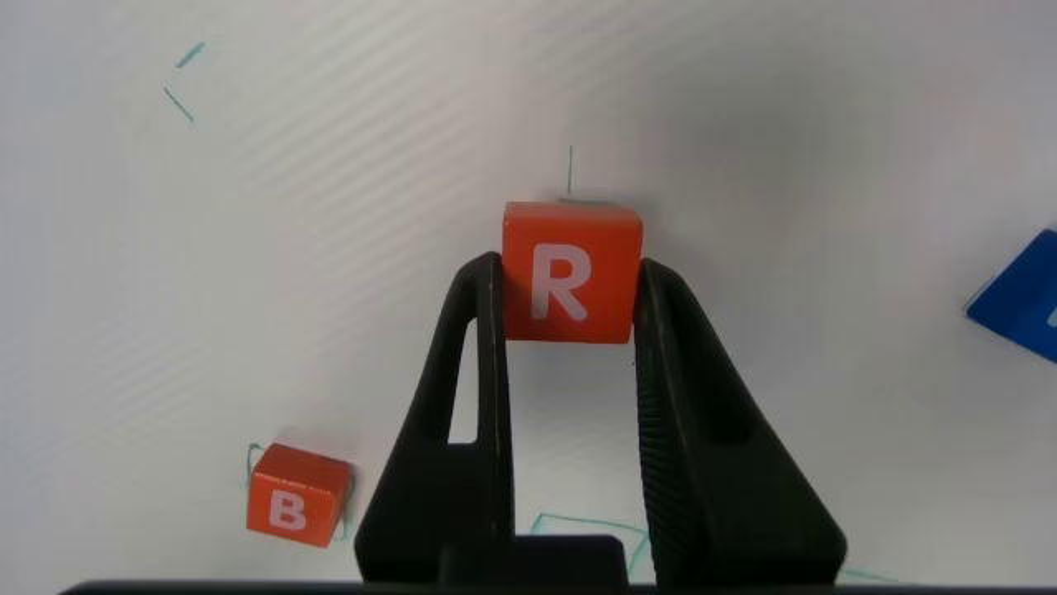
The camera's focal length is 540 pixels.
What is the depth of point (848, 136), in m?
0.136
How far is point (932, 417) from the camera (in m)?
0.171
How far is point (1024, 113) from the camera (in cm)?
13.2
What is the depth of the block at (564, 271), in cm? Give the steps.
True span ≈ 2.9 cm
Edge pixels: (504, 269), (636, 275)
Span in pixels = √((636 - 504)² + (275 - 269)²) = 132 px
Distance = focal length · true span / span in pixels = 540 · 2.9 / 132 = 11.9 cm
